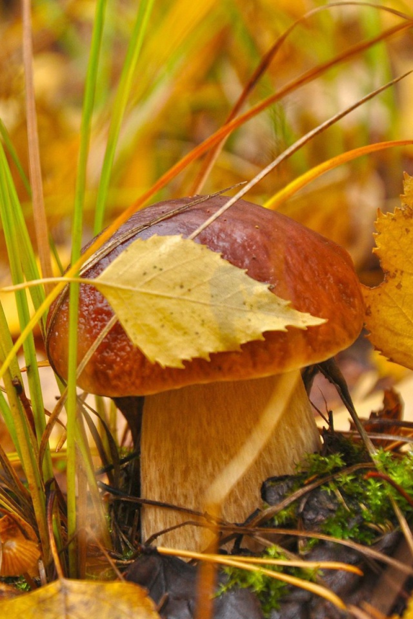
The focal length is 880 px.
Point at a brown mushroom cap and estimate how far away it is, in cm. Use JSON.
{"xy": [242, 247], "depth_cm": 23.5}
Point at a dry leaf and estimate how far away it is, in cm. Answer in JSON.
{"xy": [190, 302], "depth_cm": 20.7}
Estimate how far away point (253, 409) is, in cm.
25.5
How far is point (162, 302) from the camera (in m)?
0.21
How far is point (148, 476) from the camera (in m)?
0.26
